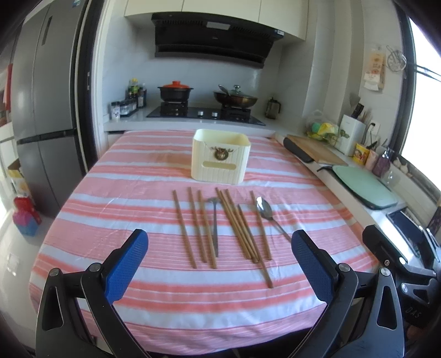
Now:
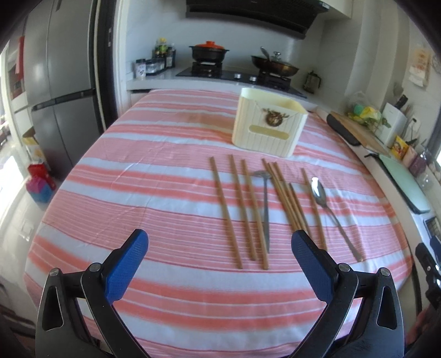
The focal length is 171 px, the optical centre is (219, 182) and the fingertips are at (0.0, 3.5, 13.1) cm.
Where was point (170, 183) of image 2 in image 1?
[143, 212]
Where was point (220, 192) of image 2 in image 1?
[180, 216]
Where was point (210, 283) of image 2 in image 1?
[174, 279]
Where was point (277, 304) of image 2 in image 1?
[225, 293]
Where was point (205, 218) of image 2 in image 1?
[169, 235]
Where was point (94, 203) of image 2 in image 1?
[87, 228]
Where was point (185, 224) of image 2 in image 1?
[155, 240]
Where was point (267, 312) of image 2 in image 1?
[216, 299]
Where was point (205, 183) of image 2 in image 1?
[169, 210]
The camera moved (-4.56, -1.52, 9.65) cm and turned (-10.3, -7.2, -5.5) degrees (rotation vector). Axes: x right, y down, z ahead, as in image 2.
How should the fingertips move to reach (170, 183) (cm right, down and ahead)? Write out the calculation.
In image 1: (143, 212)
Lens distortion: small
Without the rotation = (143, 212) rotated by (10.3, 7.2, 5.5) degrees = (167, 174)
Parallax in y = 174 - 183 = -9 px, too small to triangulate
Estimated depth ≈ 29.4 cm
Right of the camera ≈ -8.6 cm
Down from the camera ≈ 0.1 cm
Offset = (right, down, depth) - fingertips = (-8.6, 0.1, 29.4) - (0.0, 3.5, 13.1) = (-8.6, -3.4, 16.3) cm
If I closed now, would that point be between the fingertips? no
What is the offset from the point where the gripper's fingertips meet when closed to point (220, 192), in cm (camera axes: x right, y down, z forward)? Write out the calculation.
In image 1: (180, 216)
Lens distortion: too large to triangulate
Estimated depth ≈ 29.5 cm
Right of the camera = (x - centre x) · depth / focal length = (220 - 219) · 29.5 / 171 = 0.2 cm
Down from the camera = (y - centre y) · depth / focal length = (192 - 182) · 29.5 / 171 = 1.7 cm
Offset = (right, down, depth) - fingertips = (0.2, 1.7, 29.5) - (0.0, 3.5, 13.1) = (0.2, -1.8, 16.4) cm
If I closed now, would that point be between the fingertips? no
